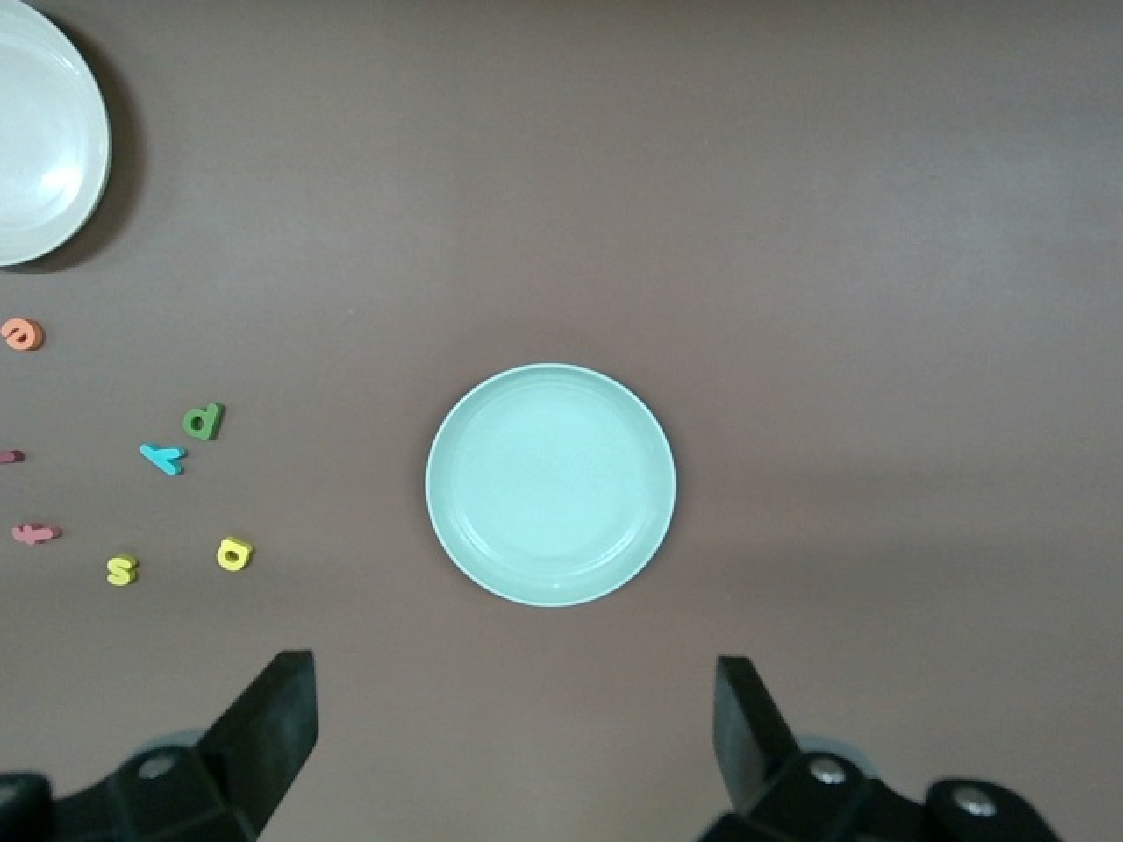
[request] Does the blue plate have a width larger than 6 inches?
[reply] Yes
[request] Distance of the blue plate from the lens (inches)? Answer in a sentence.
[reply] In camera coordinates, the blue plate has a depth of 22.0 inches.
